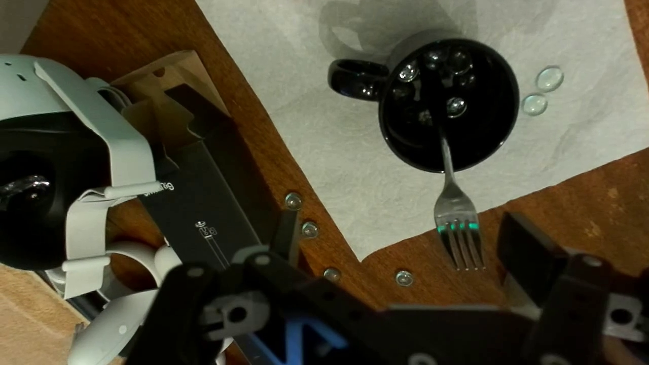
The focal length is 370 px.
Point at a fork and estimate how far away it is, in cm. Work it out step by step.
Location: (454, 206)
Edge pixels: (441, 130), (464, 269)
Apparent size = √((464 − 441)² + (269 − 130)²) = 141 px
Physical size ≈ 9.2 cm
Depth = focal length × physical size ÷ apparent size = 370 × 9.2 ÷ 141 = 24.1 cm
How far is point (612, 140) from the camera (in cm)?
30.9
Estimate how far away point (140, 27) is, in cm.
32.1
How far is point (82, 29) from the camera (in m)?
0.33
